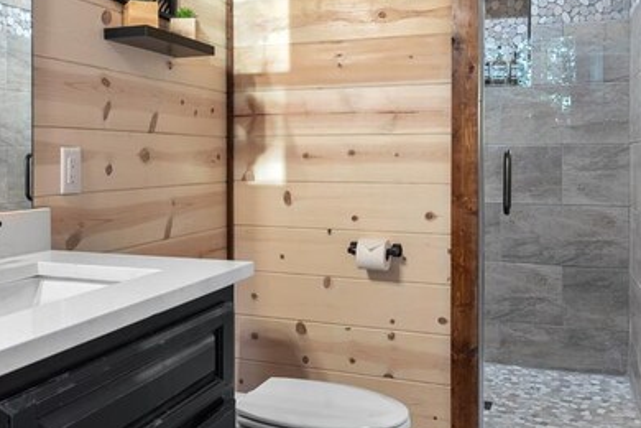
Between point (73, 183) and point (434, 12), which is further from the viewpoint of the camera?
point (434, 12)

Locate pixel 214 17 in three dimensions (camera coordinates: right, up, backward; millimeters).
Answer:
(-388, 718, -2486)

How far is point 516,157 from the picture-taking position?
377cm

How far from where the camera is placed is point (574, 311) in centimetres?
374

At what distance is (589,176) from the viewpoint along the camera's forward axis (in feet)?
12.0

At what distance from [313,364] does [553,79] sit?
6.76 feet

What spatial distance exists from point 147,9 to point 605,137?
257 centimetres

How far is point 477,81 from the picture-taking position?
2.31 metres

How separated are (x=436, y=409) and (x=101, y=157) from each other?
4.62 feet

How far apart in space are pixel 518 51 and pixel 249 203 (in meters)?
1.90

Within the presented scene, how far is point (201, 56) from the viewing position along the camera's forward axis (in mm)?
2345

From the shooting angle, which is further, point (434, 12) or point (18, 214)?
point (434, 12)

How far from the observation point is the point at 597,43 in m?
3.61

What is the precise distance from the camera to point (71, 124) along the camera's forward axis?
5.83ft

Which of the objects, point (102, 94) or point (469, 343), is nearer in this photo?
point (102, 94)

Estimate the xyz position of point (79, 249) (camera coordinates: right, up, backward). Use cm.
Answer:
(-64, -9, -183)

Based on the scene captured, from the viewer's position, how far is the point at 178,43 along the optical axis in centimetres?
202

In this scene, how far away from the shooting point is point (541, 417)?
3130 millimetres

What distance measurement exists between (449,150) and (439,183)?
0.12m

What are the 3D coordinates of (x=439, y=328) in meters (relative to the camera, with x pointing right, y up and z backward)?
(0.40, -0.38, -2.42)

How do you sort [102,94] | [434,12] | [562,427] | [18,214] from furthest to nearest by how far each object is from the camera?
[562,427]
[434,12]
[102,94]
[18,214]

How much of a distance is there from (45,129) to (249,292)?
3.83 ft

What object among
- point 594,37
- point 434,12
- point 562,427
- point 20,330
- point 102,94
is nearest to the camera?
point 20,330
